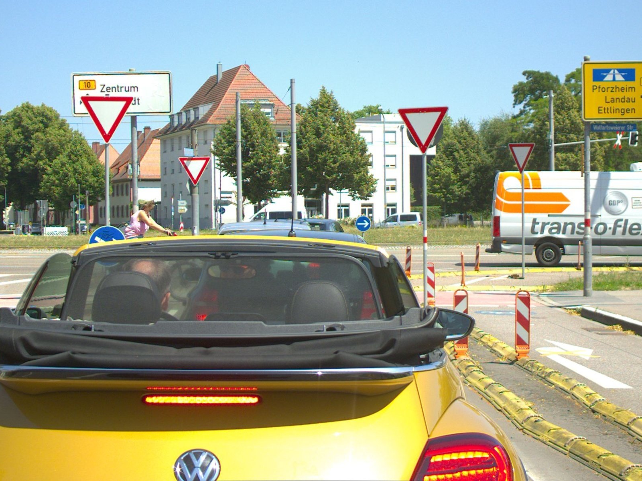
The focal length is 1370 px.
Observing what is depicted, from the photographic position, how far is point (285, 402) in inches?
133

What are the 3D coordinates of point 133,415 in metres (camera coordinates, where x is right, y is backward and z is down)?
(-0.47, -3.46, 0.44)

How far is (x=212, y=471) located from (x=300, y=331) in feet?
4.44

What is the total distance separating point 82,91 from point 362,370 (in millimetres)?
21904

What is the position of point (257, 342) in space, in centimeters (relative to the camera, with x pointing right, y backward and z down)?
(-17, -378, 28)

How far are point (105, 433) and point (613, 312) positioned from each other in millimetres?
18099

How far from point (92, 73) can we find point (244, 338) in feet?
70.3

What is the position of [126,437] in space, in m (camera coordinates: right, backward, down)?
(-0.48, -3.42, 0.49)

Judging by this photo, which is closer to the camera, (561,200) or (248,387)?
(248,387)

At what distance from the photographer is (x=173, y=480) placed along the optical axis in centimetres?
331

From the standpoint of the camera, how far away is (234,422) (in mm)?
3533

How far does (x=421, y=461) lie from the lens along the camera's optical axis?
3.45 meters

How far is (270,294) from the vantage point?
4644 mm

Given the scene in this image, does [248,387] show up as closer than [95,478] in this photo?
No

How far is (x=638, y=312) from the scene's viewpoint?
2069 centimetres

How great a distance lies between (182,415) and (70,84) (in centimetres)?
2223

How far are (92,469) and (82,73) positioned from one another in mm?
22294

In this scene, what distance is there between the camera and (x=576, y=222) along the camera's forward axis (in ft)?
124

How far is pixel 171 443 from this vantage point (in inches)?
134

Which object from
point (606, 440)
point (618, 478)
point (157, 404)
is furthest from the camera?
point (606, 440)

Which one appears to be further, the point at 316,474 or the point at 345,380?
the point at 345,380

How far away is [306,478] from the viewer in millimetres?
3366

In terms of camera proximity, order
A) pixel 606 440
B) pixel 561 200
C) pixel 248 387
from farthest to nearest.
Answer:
pixel 561 200 → pixel 606 440 → pixel 248 387
